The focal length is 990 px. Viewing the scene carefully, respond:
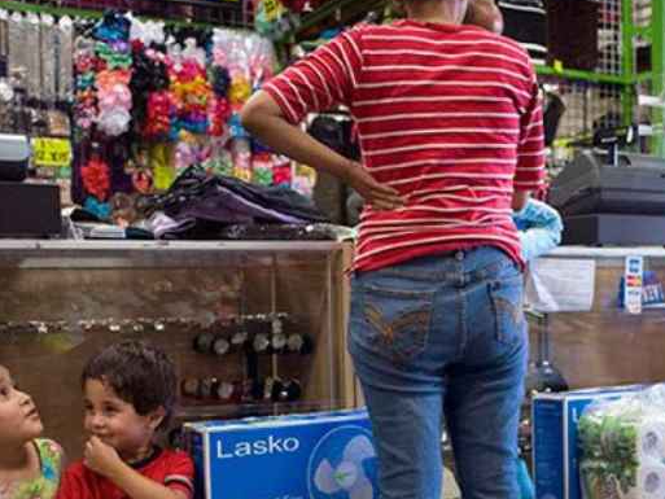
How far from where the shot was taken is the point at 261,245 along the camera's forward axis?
2.66 m

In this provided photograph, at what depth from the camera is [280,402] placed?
2.87m

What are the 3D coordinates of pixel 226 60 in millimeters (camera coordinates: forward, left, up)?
(5161, 526, 953)

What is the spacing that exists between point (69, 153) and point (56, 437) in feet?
7.42

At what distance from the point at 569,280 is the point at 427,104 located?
4.08 feet

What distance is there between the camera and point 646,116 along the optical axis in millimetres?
4754

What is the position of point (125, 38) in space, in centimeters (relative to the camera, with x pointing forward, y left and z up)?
(494, 98, 100)

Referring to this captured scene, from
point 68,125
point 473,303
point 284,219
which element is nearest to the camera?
point 473,303

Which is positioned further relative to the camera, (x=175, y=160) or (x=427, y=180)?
(x=175, y=160)

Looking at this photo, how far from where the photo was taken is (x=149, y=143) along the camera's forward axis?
511 cm

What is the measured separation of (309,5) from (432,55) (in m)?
3.04

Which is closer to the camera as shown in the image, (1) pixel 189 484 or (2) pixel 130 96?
(1) pixel 189 484

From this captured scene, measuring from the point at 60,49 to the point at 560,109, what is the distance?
2.51 meters

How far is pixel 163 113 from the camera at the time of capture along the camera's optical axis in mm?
4938

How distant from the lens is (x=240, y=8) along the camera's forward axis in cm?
543

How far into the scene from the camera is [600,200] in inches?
120

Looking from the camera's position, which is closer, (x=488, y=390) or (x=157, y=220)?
(x=488, y=390)

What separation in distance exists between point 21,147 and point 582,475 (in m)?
1.60

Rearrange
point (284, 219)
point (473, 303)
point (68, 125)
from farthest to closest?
point (68, 125) → point (284, 219) → point (473, 303)

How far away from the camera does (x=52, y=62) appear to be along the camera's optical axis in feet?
15.9

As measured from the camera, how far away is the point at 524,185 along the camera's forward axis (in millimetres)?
2189

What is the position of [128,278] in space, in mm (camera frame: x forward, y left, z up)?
(2832, 556, -81)

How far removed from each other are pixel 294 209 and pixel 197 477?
856mm
